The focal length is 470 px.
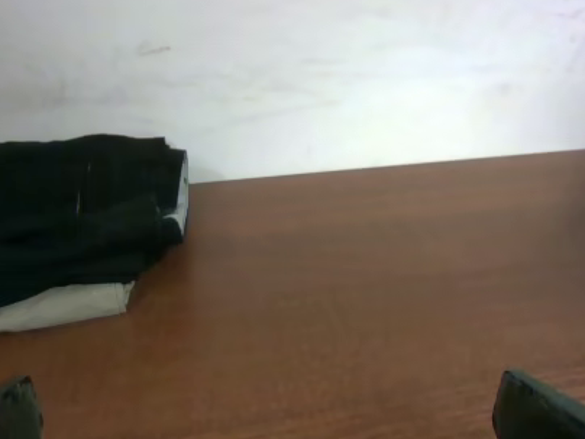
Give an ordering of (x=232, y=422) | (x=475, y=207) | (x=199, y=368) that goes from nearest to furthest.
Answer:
1. (x=232, y=422)
2. (x=199, y=368)
3. (x=475, y=207)

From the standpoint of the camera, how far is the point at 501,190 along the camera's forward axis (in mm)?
595

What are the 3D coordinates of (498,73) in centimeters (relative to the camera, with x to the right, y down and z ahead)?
(27.2, -19.3, 63.7)

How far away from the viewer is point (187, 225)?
527 millimetres

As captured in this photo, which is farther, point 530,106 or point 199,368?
point 530,106

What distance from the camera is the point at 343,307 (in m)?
0.398

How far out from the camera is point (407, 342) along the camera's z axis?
36.0 cm

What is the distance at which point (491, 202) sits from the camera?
1.863 feet

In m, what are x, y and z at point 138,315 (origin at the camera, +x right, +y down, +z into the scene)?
(-0.131, 0.081, 0.391)

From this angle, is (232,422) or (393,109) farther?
(393,109)

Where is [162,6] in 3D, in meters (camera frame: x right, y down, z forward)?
(-0.146, -0.239, 0.526)

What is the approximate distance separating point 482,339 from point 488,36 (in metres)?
0.422

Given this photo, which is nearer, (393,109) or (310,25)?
(310,25)

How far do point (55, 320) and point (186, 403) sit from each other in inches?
5.45

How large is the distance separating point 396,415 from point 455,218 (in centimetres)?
28.8

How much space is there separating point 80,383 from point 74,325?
67 mm

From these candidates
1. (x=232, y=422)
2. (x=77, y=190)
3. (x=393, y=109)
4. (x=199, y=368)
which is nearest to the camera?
(x=232, y=422)

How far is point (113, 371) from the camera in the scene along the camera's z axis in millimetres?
334

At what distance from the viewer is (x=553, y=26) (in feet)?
2.040

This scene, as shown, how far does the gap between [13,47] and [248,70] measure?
26.6 centimetres

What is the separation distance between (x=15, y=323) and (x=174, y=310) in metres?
0.123

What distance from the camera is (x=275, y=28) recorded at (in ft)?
1.833

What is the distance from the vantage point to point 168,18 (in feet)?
1.746
